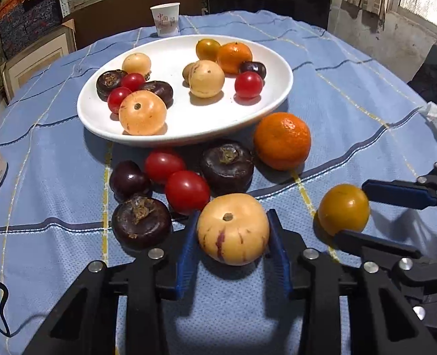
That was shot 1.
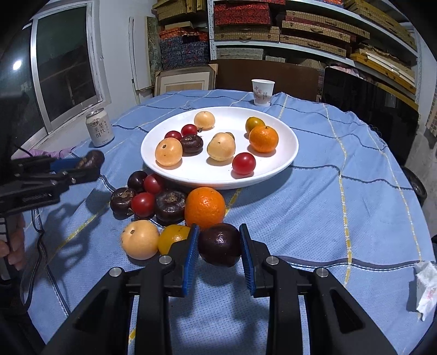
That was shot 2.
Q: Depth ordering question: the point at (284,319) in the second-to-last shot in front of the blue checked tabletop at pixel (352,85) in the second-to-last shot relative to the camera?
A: yep
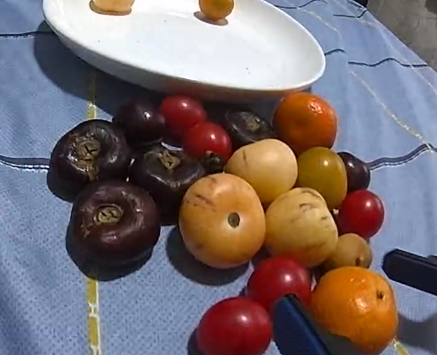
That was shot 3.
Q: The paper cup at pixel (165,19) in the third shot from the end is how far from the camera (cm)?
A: 36.6 centimetres
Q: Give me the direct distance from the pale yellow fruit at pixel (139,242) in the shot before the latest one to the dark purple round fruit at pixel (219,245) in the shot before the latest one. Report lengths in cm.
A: 7.5 centimetres
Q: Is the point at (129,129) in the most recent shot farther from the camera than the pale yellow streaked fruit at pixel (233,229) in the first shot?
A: yep
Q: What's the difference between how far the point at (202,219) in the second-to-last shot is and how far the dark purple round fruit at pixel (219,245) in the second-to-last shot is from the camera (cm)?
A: 4.4 centimetres
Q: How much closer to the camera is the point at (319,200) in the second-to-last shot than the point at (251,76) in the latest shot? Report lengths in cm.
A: 11.8 centimetres
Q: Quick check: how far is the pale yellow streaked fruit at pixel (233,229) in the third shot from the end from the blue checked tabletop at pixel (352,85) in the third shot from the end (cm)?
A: 30.4 centimetres
